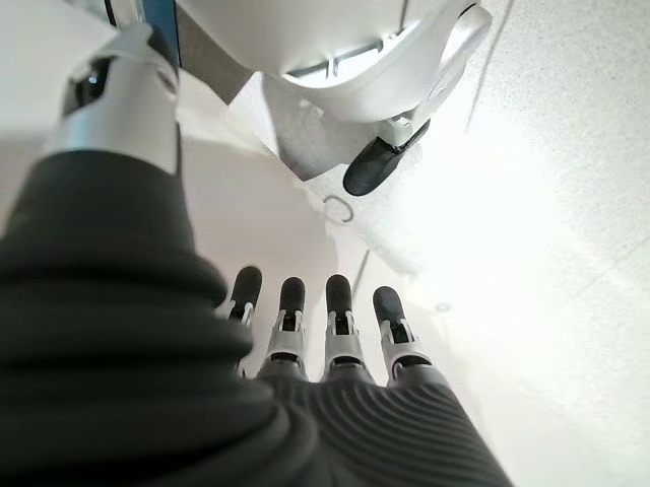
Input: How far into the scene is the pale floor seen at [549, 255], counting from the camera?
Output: 0.540 meters
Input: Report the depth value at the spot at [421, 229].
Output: 0.585 meters
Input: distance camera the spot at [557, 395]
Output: 0.558 meters
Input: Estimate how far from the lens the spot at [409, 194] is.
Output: 0.581 meters
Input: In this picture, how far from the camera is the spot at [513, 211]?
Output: 0.543 meters
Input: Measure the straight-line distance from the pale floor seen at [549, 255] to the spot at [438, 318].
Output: 0.208 meters
